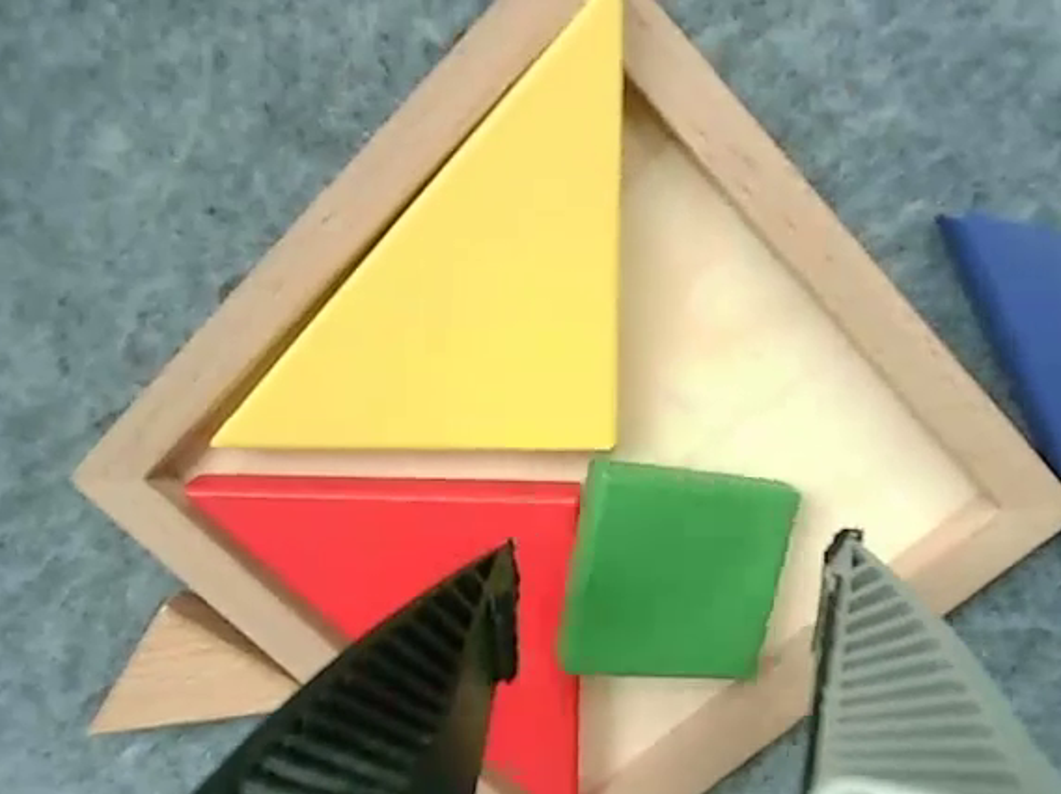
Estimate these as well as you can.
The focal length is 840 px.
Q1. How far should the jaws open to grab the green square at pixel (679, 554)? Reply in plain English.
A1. Width-wise, the green square at pixel (679, 554) comes in at 1.4 inches.

